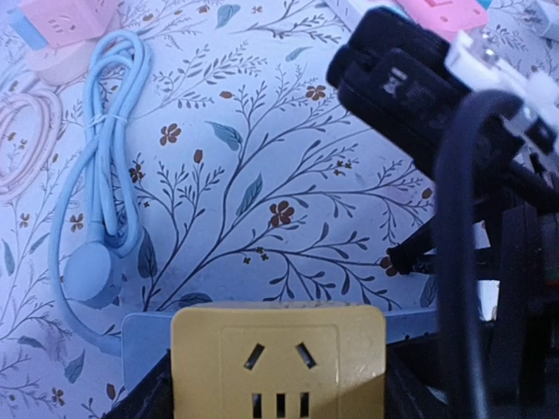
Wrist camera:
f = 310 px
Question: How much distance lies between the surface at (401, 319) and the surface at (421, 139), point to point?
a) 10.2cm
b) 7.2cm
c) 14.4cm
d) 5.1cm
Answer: a

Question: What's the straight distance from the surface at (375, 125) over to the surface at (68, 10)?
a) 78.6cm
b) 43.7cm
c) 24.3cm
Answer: c

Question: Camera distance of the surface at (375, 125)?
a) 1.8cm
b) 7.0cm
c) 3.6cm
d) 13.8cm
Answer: b

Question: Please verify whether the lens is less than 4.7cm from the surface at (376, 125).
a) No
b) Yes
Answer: a

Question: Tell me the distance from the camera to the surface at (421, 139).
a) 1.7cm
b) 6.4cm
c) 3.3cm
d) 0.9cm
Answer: b

